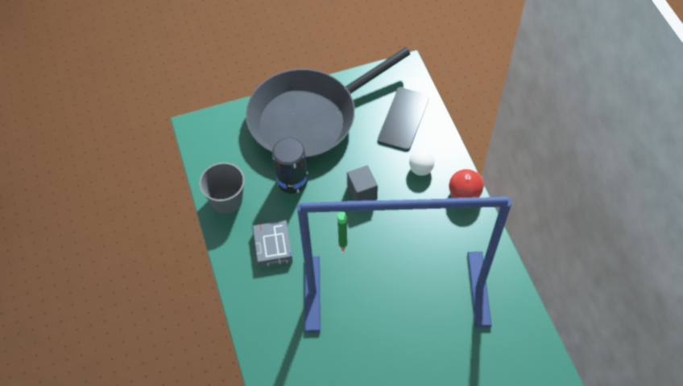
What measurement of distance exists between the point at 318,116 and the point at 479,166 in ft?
3.525

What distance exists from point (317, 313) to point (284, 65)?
1597mm

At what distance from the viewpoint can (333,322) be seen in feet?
5.130

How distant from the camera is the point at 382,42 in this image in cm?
303.2

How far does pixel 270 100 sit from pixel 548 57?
653mm

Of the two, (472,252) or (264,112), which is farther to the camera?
(264,112)

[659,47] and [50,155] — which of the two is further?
[50,155]

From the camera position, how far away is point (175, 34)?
306.9 centimetres

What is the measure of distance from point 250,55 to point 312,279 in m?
1.668

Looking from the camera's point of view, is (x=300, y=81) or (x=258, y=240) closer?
(x=258, y=240)

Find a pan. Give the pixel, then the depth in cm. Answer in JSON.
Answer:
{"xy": [308, 107], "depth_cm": 182.3}

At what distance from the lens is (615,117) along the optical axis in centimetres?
165.1

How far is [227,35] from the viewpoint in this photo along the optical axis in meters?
3.063

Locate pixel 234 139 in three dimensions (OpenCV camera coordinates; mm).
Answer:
(-237, -119, 1787)

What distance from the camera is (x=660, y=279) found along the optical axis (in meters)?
1.662

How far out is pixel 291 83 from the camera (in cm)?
184.0

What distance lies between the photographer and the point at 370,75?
1802 mm

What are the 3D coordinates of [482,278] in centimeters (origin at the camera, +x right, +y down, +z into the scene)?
(26.8, 16.3, 152.7)

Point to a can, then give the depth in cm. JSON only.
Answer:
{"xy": [290, 165], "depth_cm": 161.2}
